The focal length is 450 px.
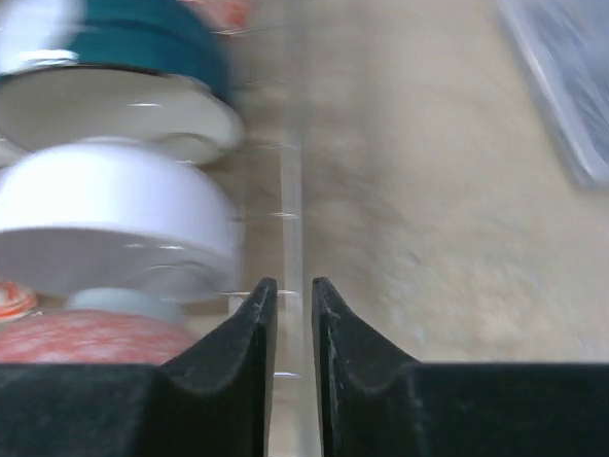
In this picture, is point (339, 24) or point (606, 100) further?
point (339, 24)

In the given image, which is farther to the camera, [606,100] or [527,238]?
[527,238]

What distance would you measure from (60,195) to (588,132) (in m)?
0.232

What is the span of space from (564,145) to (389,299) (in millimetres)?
119

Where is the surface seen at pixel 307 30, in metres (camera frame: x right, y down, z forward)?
(0.002, -0.138, 0.314)

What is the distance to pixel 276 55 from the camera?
12.36 inches

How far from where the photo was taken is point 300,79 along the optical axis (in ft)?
0.996

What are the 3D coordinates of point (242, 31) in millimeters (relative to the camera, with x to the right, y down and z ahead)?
(-45, -142, 324)

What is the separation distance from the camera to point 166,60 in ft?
0.569

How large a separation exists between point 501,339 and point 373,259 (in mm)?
78

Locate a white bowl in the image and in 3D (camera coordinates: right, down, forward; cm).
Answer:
(102,222), at (-7.0, -0.2, 15.2)

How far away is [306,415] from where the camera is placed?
0.792ft

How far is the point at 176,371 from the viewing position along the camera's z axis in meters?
0.075

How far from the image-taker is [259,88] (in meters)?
0.309

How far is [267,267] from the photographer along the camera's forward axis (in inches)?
10.68

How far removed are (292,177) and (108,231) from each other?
147 mm

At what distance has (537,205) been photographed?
0.244 m

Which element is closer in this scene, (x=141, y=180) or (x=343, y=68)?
(x=141, y=180)
